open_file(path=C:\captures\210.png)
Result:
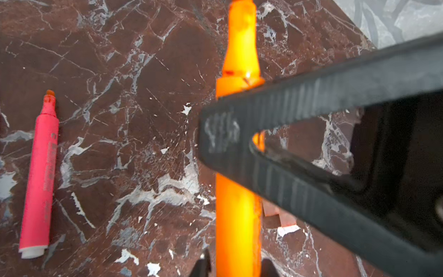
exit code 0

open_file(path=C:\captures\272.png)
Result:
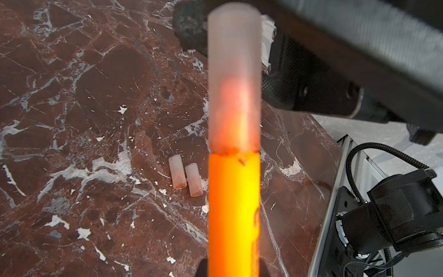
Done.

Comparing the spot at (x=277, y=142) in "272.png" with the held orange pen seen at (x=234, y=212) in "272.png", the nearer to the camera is the held orange pen seen at (x=234, y=212) in "272.png".
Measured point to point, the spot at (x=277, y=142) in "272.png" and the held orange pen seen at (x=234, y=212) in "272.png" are 15.6 in apart.
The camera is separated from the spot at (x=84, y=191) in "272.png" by 9.2 in.
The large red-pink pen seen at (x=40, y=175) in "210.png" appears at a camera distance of 7.2 in.
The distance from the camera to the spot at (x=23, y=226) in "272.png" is 7.8 in.
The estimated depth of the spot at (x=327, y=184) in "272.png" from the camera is 17.9 in.
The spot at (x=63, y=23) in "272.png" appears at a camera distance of 13.1 in.
